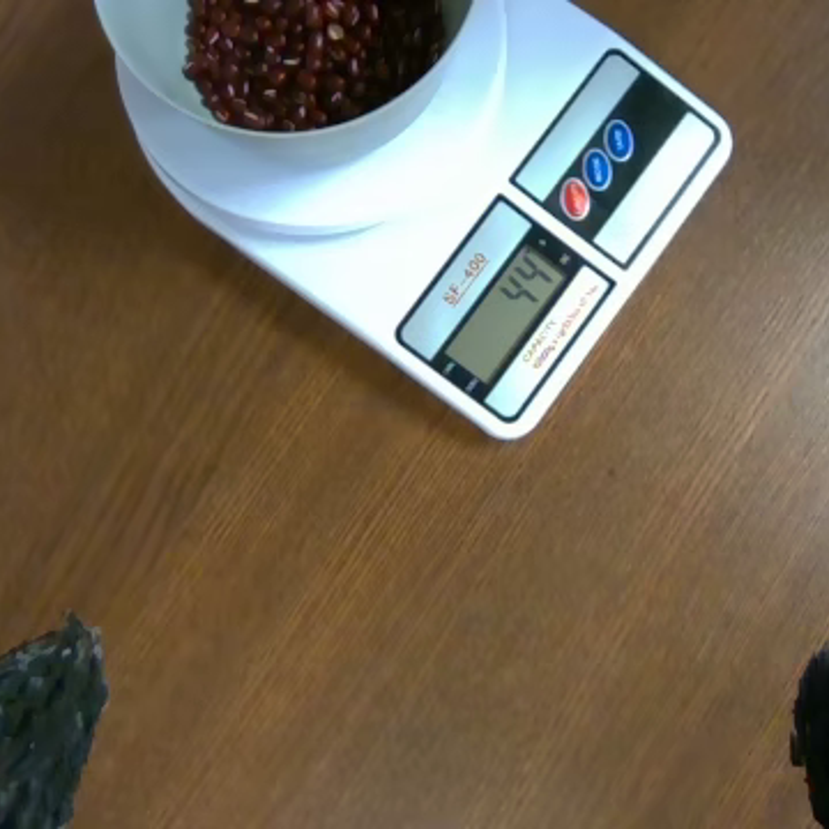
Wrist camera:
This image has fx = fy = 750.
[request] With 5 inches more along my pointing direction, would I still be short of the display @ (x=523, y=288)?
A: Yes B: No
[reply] A: Yes
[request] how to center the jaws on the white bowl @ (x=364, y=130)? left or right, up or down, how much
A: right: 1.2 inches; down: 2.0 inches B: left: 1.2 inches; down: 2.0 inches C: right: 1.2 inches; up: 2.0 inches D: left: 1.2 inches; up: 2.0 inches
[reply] D: left: 1.2 inches; up: 2.0 inches
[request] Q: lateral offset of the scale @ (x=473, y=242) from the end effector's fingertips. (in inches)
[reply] Right: 0.2 inches.
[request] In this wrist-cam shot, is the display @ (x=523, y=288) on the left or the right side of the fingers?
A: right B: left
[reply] A: right
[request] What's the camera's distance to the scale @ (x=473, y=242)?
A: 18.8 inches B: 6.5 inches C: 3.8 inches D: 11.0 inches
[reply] D: 11.0 inches
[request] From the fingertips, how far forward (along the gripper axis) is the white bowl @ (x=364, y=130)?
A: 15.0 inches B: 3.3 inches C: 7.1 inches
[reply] C: 7.1 inches
